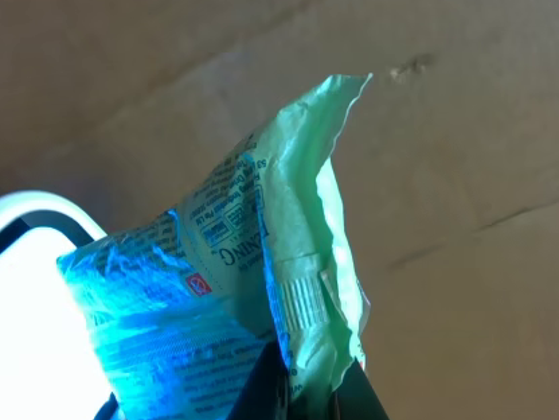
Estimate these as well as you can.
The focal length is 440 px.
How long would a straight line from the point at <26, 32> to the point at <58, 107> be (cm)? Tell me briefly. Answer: 3.4 centimetres or so.
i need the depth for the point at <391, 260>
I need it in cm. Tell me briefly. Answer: Somewhere near 24.1 centimetres.
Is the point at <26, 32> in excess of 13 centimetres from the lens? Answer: yes
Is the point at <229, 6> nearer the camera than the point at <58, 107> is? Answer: yes
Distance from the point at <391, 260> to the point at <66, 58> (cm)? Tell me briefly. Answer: About 19.2 centimetres apart.
